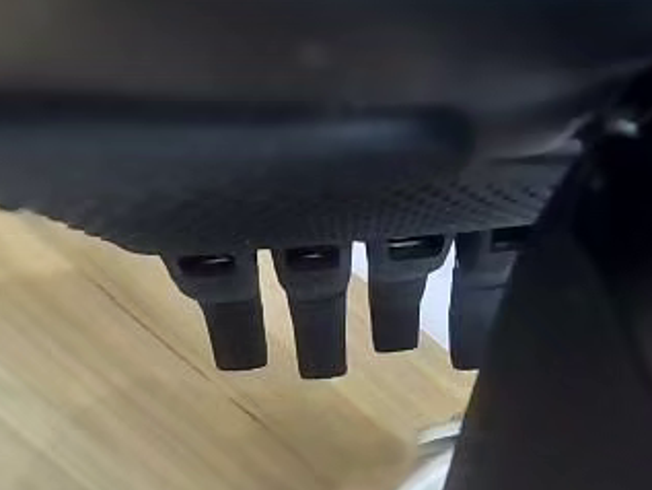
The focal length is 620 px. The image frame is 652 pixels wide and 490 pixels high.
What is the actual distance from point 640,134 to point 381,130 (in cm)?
2.5

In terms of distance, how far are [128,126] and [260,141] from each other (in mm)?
13

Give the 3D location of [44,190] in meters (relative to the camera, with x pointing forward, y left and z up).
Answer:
(0.072, 0.031, 0.006)

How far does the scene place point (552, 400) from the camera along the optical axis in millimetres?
66

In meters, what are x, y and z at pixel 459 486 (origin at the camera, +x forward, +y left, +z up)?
(0.079, -0.017, -0.032)

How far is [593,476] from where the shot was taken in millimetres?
63

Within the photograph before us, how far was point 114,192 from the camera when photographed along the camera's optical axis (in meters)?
0.074

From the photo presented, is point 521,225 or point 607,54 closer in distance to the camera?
point 607,54

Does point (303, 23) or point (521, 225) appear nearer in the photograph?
point (303, 23)

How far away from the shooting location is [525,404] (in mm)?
69

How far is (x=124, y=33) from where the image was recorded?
5.8 centimetres

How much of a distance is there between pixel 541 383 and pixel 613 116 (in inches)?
1.13

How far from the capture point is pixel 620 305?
0.060 m

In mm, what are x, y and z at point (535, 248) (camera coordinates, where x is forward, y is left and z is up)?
(70, -24, -1)

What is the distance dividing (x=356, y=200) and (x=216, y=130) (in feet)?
0.067

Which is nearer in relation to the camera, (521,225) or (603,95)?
(603,95)

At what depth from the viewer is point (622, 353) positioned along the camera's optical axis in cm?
5.9

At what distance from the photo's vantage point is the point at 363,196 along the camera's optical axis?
3.05 inches

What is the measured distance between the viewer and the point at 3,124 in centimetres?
6.4
